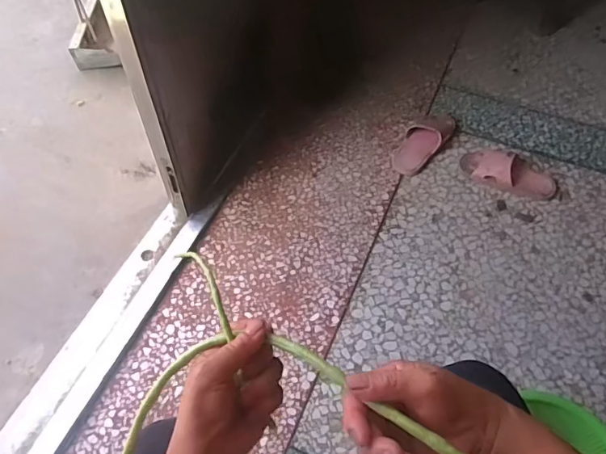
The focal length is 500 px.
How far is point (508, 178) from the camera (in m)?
1.095
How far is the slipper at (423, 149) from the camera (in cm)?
117.3
